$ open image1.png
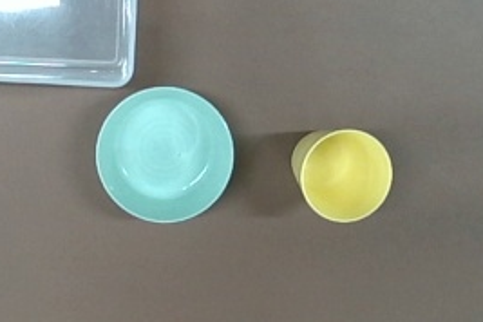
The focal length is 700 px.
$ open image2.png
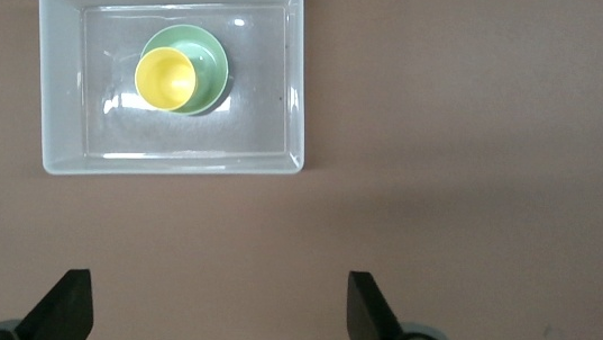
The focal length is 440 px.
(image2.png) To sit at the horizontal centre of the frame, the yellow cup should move right.
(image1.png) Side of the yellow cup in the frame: right.
